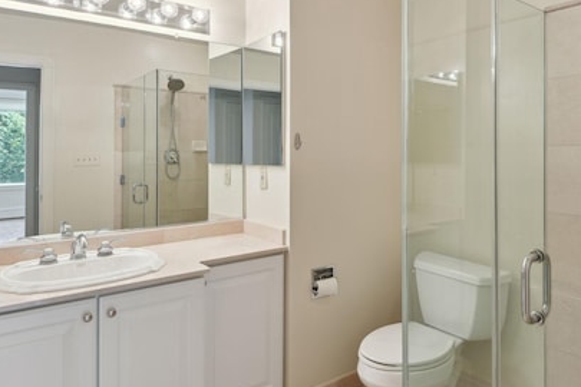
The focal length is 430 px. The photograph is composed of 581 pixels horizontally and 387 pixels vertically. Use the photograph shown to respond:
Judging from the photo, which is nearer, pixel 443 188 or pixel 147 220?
pixel 443 188

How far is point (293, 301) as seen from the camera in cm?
227

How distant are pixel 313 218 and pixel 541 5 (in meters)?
1.48

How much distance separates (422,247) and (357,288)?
2.81 ft

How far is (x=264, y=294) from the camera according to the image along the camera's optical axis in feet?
7.16

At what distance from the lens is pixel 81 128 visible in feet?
6.82

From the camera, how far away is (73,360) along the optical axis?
1.60 metres

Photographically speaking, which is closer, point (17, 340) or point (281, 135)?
point (17, 340)

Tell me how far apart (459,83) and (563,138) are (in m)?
0.56

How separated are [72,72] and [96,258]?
2.89 ft

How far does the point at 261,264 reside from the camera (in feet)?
7.07

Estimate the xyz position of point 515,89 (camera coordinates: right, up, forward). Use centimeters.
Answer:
(91, 42, 164)

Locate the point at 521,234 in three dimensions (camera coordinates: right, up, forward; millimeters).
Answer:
(952, -166, 1714)

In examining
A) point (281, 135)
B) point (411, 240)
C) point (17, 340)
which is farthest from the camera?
point (281, 135)

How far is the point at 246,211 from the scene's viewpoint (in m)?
2.55

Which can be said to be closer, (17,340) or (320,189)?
(17,340)

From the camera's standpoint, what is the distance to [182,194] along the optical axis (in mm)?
2399

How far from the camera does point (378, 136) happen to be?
2572mm

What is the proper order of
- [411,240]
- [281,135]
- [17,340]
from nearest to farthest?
1. [17,340]
2. [411,240]
3. [281,135]

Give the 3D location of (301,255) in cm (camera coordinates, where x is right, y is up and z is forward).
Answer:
(7, -32, 229)

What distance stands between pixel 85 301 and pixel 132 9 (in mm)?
1439

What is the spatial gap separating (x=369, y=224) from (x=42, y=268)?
1.66 meters

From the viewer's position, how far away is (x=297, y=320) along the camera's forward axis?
229cm
